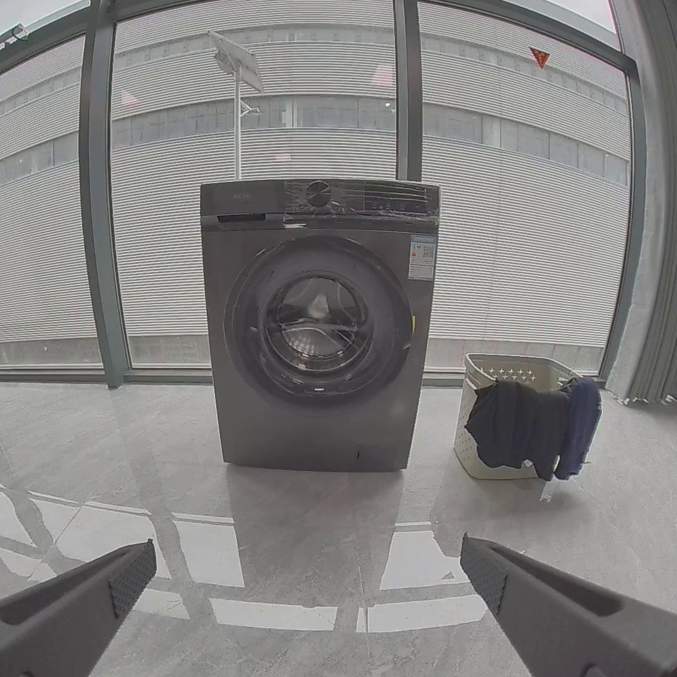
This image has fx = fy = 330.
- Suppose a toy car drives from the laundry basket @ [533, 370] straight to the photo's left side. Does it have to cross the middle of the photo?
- yes
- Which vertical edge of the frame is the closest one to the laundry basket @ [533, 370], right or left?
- right
